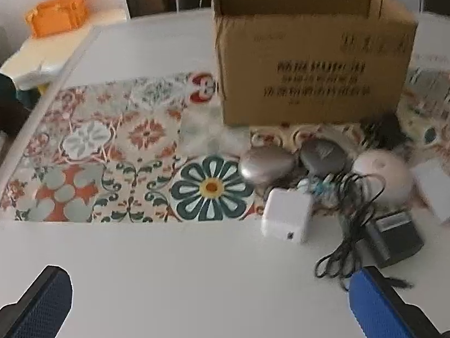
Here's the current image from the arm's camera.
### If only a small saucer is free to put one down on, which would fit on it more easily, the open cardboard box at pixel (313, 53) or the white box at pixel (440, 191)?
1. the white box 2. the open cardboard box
1

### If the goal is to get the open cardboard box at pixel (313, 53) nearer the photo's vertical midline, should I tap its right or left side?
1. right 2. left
1

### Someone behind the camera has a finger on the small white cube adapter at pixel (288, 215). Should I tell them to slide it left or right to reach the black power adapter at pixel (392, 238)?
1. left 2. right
2

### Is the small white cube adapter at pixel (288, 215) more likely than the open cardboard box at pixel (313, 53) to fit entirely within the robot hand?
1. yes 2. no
1

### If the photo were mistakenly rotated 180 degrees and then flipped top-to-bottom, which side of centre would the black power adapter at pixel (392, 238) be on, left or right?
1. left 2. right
1

